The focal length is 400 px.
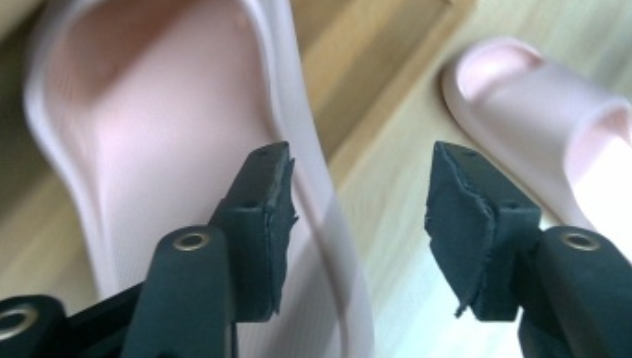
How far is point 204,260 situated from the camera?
71mm

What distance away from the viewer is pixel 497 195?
83 millimetres

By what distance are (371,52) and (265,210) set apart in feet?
1.18

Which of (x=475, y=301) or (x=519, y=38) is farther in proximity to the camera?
(x=519, y=38)

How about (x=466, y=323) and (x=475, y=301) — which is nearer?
(x=475, y=301)

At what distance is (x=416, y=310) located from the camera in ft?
1.12

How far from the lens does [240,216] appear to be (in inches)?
3.19

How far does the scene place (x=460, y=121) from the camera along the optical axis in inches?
14.90

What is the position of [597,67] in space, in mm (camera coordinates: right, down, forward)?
(288, -114, 397)

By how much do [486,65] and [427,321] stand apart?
24.0 cm

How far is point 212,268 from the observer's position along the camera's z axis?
0.07m

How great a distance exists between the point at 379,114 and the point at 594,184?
0.20 meters

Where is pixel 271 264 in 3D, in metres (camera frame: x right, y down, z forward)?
(-0.009, 0.018, 0.083)

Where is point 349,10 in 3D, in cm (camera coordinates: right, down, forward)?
(1.7, -8.6, 20.5)

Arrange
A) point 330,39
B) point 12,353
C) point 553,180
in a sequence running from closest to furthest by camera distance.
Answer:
point 12,353, point 330,39, point 553,180

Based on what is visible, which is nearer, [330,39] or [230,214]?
[230,214]

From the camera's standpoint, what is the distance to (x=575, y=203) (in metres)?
0.33

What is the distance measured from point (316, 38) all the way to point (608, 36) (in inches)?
14.79

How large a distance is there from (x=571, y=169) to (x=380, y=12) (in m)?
0.25

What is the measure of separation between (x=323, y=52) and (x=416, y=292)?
9.08 inches

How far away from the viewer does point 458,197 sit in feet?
0.31

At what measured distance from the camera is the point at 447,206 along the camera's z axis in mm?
100

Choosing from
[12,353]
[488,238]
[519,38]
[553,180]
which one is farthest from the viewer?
[519,38]
